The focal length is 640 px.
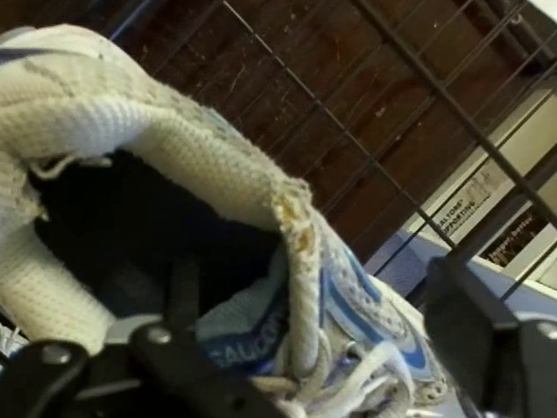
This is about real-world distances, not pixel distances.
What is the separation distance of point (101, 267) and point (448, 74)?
0.52m

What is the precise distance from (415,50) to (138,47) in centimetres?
25.1

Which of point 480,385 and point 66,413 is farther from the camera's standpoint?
point 480,385

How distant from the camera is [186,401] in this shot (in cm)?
9.6

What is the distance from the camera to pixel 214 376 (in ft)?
0.33

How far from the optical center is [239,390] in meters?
0.10

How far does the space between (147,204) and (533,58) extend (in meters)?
0.56

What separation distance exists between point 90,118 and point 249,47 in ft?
1.49

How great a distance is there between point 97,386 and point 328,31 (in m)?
0.52

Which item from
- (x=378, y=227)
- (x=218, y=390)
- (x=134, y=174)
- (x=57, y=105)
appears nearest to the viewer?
(x=218, y=390)

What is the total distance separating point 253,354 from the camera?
0.518 feet

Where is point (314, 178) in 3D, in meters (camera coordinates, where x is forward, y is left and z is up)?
(0.604, -0.032, 0.028)

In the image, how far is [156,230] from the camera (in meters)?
0.16

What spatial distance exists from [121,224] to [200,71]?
1.391ft

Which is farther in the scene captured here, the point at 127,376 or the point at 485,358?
the point at 485,358

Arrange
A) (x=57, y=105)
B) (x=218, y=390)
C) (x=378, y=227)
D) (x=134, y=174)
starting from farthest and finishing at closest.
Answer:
(x=378, y=227) > (x=134, y=174) > (x=57, y=105) > (x=218, y=390)

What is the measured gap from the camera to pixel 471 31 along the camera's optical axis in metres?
0.62

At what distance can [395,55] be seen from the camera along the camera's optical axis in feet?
1.98

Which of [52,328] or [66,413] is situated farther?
[52,328]

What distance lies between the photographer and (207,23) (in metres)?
0.56

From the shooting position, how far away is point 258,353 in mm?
158

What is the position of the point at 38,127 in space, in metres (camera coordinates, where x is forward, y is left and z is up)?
(0.132, 0.051, 0.017)

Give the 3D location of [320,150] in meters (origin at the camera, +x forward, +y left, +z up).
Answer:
(0.601, -0.037, 0.054)
